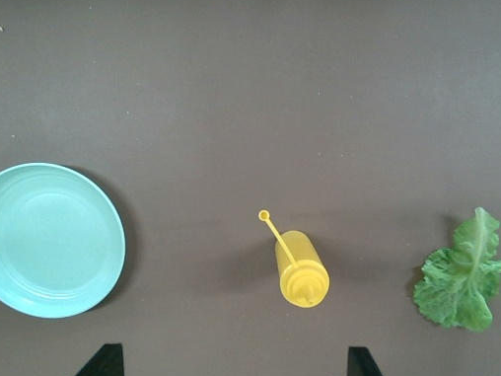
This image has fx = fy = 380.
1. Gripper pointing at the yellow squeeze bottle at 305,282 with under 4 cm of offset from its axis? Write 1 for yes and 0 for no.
0
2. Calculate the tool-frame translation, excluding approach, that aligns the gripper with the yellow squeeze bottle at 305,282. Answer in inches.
2 in right, then 1 in down
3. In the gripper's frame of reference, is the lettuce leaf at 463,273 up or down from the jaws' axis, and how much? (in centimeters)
5 cm down
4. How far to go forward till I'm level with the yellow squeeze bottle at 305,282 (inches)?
Around 7 in
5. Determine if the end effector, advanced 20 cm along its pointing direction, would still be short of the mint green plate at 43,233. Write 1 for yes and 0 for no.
1
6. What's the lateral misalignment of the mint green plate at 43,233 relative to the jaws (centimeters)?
27 cm left
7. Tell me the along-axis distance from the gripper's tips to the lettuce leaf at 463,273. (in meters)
Around 0.32 m
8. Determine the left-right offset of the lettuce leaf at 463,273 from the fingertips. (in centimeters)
27 cm right
